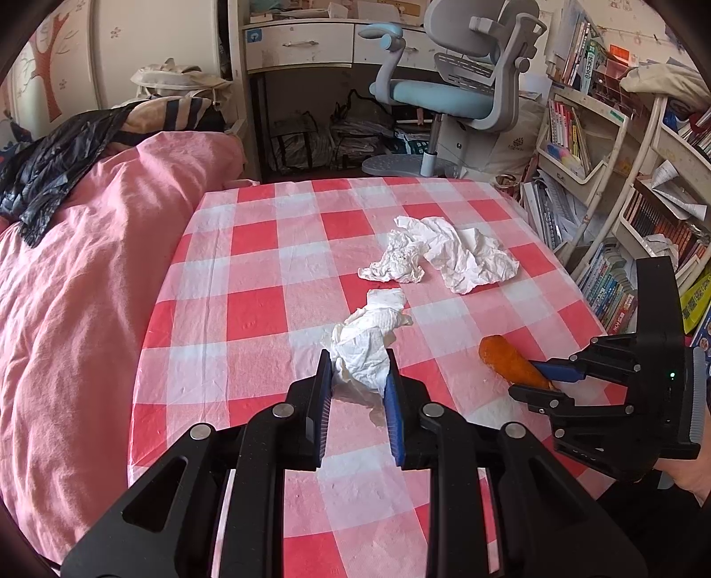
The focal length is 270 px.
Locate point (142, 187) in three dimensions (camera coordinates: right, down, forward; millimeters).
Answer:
(-335, -161, 316)

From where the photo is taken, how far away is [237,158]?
501 mm

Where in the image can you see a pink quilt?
(76, 312)

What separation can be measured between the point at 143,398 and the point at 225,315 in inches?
4.36

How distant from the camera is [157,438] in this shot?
0.15 meters

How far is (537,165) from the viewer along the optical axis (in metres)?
0.75

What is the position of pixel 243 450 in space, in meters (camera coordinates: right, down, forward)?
(-0.030, 0.043, 0.060)

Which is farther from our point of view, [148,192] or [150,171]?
[150,171]

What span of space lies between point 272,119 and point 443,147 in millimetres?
959

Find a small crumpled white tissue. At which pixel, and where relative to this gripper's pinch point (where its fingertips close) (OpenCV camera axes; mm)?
[393, 263], offset (40, -60, 138)

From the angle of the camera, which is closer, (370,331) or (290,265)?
(370,331)

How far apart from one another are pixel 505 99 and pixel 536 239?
448mm

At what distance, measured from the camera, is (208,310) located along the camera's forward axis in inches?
9.16

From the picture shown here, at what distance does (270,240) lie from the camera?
30.0cm

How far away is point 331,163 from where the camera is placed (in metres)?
1.31

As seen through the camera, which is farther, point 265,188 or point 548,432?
point 265,188

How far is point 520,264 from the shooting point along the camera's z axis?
29.6cm

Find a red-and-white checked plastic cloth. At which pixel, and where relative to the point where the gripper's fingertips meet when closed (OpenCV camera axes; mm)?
[248, 275], offset (-107, -48, 134)

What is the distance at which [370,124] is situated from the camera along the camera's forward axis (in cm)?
127.7

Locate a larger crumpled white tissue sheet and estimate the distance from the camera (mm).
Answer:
[470,258], 276 mm

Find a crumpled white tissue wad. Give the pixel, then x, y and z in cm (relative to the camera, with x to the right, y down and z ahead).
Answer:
[361,342], at (0.3, 2.1, 10.6)

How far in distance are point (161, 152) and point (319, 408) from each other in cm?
53.5
